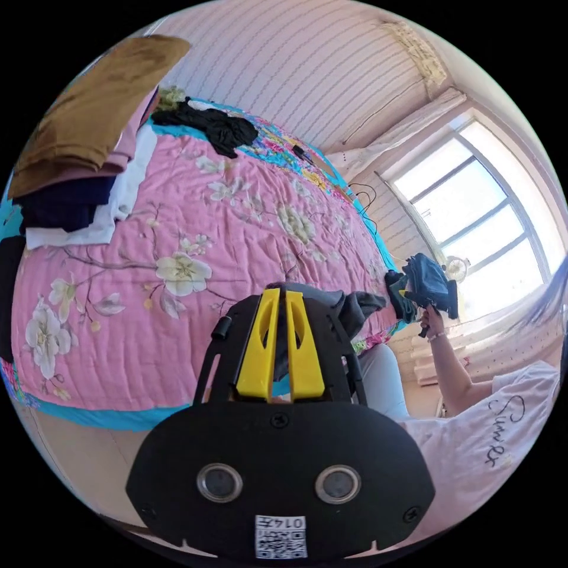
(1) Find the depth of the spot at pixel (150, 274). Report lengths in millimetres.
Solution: approximately 229 mm
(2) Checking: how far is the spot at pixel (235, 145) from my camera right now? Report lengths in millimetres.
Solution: approximately 562 mm
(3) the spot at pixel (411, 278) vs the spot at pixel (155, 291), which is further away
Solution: the spot at pixel (411, 278)
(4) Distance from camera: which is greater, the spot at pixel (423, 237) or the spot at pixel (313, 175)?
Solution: the spot at pixel (423, 237)
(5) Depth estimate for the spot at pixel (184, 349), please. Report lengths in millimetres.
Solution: approximately 228 mm
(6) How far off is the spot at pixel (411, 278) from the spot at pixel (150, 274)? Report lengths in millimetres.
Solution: approximately 1005 mm
